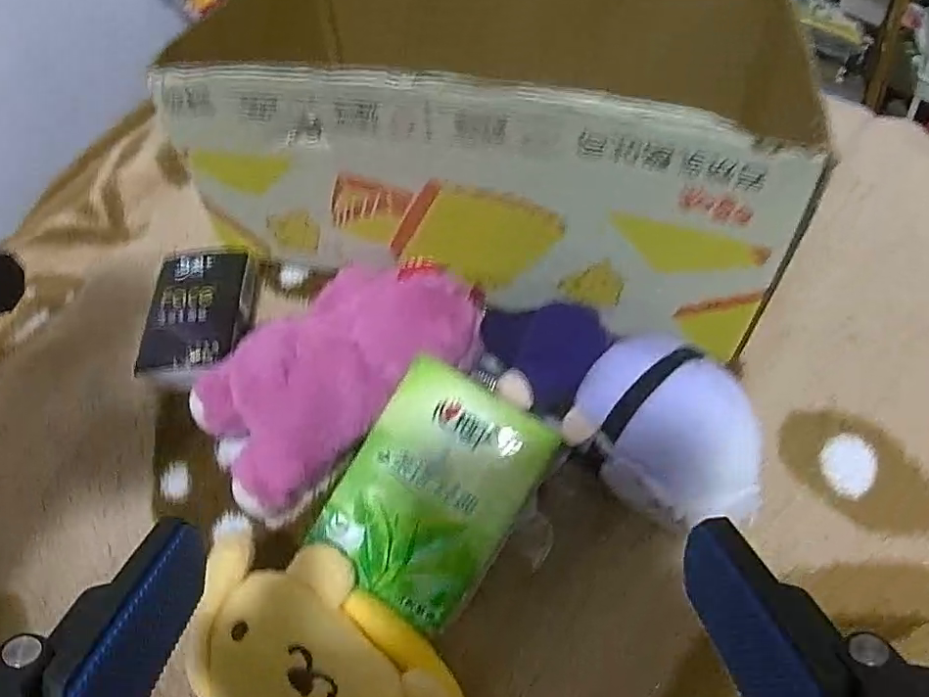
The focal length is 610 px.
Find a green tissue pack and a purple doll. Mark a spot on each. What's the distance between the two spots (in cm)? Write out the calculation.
Green tissue pack: at (439, 507), depth ≈ 17.5 cm
Purple doll: at (654, 419), depth ≈ 16.6 cm
Offset across the image ≈ 6.7 cm
Depth offset = 17.5 - 16.6 = 0.9 cm
Total distance = √(offset across the image² + depth offset²) = √(6.7² + 0.9²) = 6.8 cm
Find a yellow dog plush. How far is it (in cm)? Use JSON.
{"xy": [321, 693], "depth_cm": 14.5}
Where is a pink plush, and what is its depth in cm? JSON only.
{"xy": [341, 380], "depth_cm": 20.7}
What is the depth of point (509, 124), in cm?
16.9
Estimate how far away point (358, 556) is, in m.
0.178
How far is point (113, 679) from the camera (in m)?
0.067
